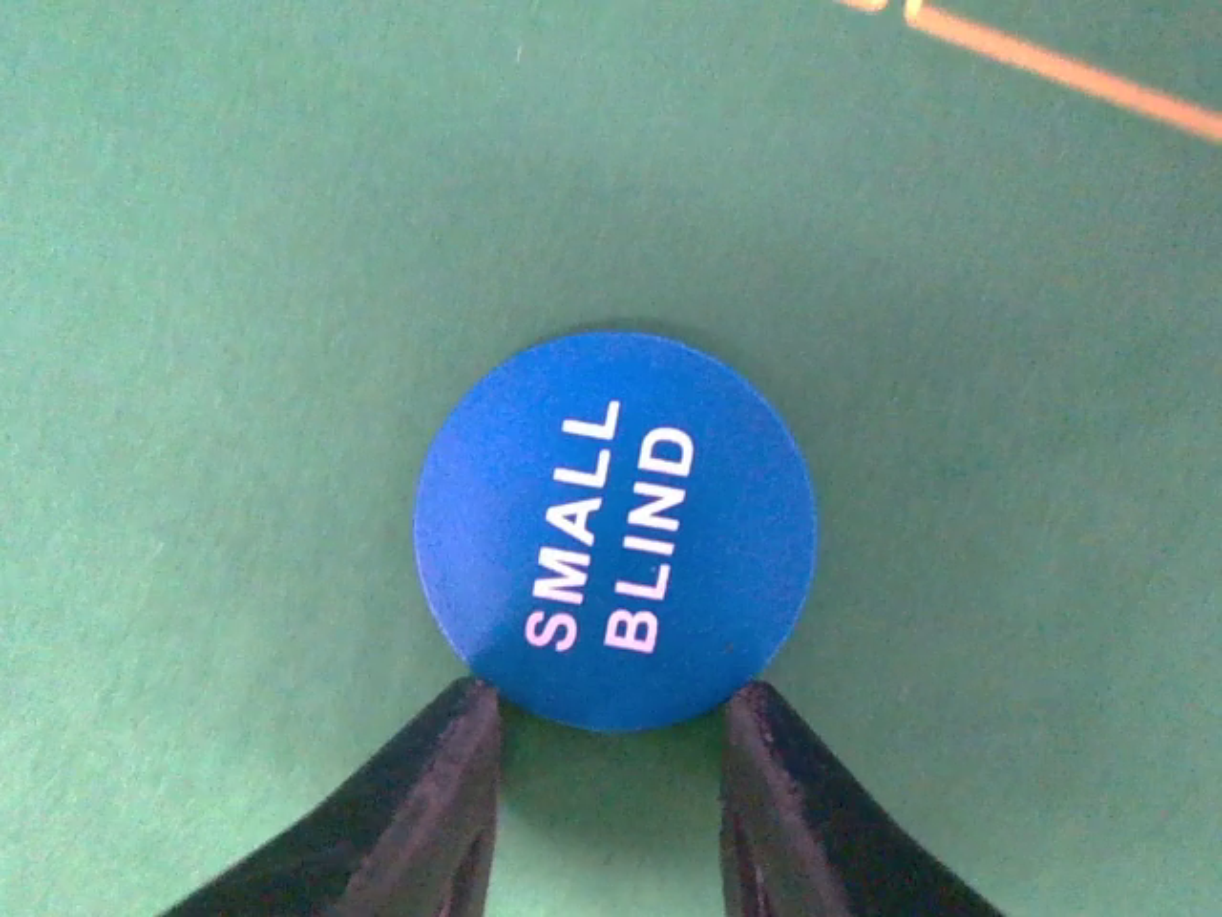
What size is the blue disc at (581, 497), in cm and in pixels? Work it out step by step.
Real size ≈ 4.6 cm
Edges: (473, 389), (757, 673)
Apparent size = √((757 − 473)² + (673 − 389)²) = 402 px
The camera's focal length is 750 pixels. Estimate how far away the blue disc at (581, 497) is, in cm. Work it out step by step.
Distance from the camera = focal length × real size / apparent size = 750 × 4.6 / 402 = 8.6 cm
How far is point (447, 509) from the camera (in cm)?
8.6
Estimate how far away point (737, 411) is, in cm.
8.5
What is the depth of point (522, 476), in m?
0.086
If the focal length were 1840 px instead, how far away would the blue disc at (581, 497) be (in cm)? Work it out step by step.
Distance from the camera = focal length × real size / apparent size = 1840 × 4.6 / 402 = 21.1 cm
